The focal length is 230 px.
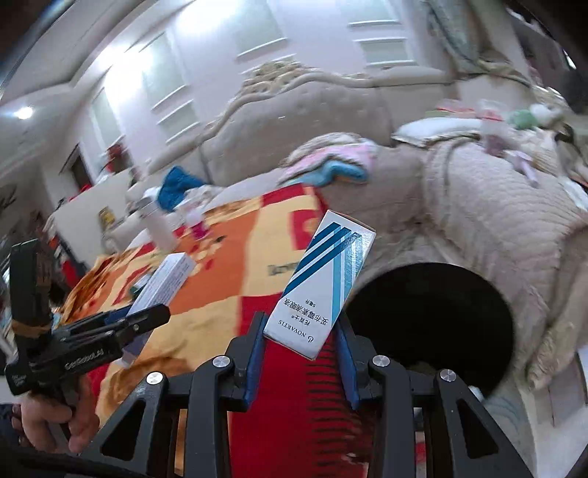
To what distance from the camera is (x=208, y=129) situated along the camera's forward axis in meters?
1.62

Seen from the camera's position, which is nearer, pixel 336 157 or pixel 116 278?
pixel 116 278

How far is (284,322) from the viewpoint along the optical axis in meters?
0.10

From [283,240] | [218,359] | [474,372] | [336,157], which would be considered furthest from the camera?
[336,157]

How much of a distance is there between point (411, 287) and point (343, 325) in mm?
213

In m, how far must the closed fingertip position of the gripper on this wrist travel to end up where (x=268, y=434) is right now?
0.10

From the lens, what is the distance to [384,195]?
103.1 cm

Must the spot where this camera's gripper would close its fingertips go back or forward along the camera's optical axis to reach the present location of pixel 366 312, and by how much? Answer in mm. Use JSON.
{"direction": "forward", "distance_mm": 137}

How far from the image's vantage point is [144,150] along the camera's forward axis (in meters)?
1.80

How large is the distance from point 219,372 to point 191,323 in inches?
9.48

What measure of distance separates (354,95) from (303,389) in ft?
5.77

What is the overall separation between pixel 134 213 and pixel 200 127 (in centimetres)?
102.9

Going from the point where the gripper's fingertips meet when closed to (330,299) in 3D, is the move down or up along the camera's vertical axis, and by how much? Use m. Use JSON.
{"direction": "up", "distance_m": 0.019}

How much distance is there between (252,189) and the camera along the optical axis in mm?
1270

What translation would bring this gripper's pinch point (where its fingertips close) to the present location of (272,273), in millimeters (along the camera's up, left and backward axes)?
(19, 34, -186)

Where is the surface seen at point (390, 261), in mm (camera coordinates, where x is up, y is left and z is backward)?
(0, -445, -995)

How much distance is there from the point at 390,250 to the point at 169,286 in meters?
1.04

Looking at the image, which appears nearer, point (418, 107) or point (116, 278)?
point (116, 278)

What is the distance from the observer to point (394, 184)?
999 mm

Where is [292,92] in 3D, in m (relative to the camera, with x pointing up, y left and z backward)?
(1.232, 0.021, -1.325)

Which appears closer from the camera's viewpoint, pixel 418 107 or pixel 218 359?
pixel 218 359

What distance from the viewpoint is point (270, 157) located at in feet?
5.11

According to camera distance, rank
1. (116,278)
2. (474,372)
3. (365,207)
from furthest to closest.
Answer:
(365,207)
(116,278)
(474,372)

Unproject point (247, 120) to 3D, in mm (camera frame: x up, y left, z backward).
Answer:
(1050, 356, -1430)

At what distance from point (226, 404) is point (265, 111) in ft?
5.76

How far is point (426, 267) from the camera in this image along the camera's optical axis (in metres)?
0.25

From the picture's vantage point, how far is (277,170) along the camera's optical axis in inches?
58.63
